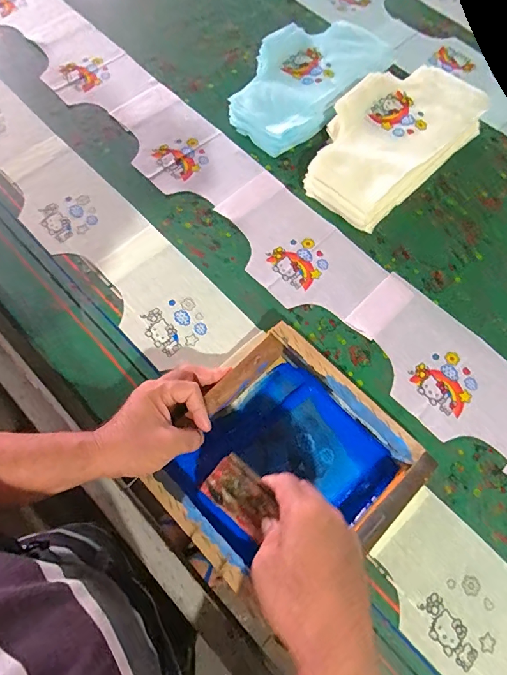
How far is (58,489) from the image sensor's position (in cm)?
39.5

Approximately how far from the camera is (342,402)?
477 millimetres

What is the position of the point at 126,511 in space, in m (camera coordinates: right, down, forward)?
(-0.148, 0.204, 0.465)

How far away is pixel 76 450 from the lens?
39.0 cm

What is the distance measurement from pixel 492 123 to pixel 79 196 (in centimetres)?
70.9

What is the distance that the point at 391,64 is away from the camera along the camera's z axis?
71.0 cm

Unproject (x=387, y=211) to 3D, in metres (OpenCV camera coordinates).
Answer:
(0.204, -0.192, 0.604)

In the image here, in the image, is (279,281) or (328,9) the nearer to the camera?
(279,281)

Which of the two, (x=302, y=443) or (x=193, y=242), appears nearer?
(x=302, y=443)

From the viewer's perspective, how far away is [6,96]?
66.7 cm

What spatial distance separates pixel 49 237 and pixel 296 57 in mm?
506

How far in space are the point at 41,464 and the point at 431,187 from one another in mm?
659

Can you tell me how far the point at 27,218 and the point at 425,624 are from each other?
73.7 centimetres

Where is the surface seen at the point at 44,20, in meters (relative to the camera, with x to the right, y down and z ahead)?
(-0.385, -0.584, 0.732)

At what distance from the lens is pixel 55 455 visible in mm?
382

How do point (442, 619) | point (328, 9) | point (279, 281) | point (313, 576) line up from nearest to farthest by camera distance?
point (313, 576)
point (442, 619)
point (279, 281)
point (328, 9)

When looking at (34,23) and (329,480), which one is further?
(34,23)

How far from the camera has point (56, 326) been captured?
55.7 cm

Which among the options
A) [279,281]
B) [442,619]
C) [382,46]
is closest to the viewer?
[442,619]

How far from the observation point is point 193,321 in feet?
1.799

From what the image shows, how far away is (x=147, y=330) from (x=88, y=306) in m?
0.095

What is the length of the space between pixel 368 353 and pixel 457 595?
0.291m

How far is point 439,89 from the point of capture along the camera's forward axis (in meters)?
0.623
